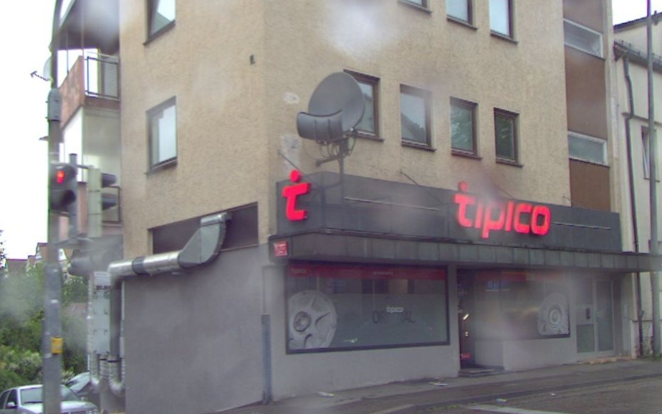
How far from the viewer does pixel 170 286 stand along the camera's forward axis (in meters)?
13.7

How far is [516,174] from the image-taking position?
1666 centimetres

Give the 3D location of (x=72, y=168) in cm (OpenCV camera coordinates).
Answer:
(-306, -44, 813)

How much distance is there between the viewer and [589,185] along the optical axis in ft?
62.8

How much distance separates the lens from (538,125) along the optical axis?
1753 centimetres

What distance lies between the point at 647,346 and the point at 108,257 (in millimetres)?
13873

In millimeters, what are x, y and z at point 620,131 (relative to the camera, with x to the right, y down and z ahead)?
(7448, -1825, 19989)

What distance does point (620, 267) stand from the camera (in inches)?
766

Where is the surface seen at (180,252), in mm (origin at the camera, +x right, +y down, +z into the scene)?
(-2821, 795, 12952)

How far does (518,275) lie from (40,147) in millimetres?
11187

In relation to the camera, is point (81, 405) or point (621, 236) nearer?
point (81, 405)

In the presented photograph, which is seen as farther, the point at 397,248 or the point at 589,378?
the point at 589,378

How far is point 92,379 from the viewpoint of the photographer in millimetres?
17516

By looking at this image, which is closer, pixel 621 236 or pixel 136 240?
pixel 136 240

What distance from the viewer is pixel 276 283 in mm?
11614

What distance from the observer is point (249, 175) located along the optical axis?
1191 centimetres

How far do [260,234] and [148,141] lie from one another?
4.52 m

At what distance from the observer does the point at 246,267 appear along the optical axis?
38.9ft

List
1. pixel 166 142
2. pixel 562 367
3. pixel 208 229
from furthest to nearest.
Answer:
pixel 562 367
pixel 166 142
pixel 208 229

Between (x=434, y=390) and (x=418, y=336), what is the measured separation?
214 centimetres

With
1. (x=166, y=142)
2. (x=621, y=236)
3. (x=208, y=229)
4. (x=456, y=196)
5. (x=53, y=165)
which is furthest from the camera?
(x=621, y=236)

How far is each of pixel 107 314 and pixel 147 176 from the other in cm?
449

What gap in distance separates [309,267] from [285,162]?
175 centimetres
